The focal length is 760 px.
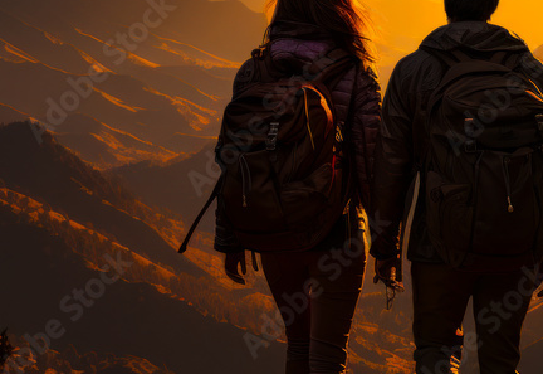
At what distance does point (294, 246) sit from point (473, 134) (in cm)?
122

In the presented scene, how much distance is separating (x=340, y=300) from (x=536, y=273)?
1.16m

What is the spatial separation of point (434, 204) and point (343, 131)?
870 mm

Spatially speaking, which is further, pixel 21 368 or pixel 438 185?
pixel 21 368

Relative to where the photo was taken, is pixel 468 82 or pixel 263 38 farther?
pixel 263 38

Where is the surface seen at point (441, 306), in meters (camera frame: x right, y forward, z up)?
(0.97, 4.28, -0.67)

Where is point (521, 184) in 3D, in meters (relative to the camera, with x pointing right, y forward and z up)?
(1.32, 3.90, 0.01)

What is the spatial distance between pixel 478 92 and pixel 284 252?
145 cm

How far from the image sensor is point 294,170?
4375mm

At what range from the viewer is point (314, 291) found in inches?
180

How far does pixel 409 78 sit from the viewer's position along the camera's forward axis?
4.17 m

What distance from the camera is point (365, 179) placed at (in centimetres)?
461

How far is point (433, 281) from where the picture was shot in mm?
4226

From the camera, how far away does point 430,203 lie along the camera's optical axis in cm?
406

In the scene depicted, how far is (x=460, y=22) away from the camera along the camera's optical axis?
428 centimetres

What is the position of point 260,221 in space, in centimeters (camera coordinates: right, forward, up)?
(-5, 441, -19)

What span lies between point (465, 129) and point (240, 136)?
1302 millimetres

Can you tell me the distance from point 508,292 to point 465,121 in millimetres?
1013

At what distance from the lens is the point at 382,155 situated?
13.9 ft

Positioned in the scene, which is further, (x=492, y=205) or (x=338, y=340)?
(x=338, y=340)

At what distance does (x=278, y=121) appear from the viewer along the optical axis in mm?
4391
